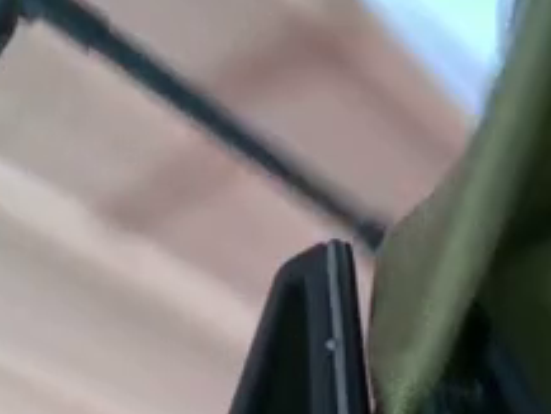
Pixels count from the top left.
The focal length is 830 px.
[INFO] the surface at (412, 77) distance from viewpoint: 80.1 centimetres
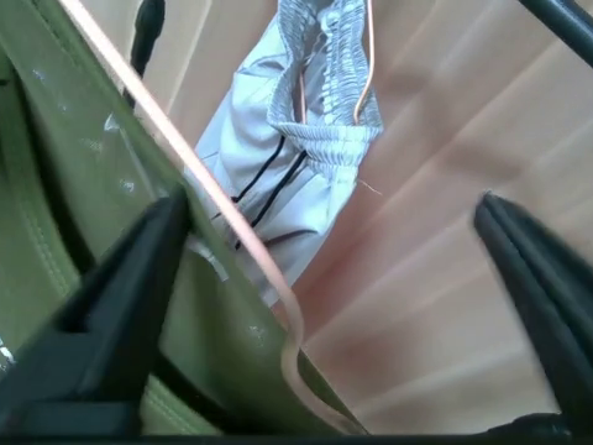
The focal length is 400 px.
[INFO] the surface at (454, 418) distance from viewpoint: 88.6 centimetres
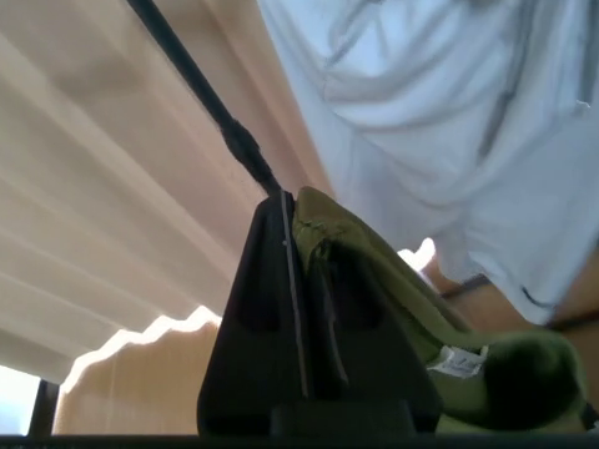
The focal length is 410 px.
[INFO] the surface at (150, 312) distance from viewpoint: 132.0 centimetres
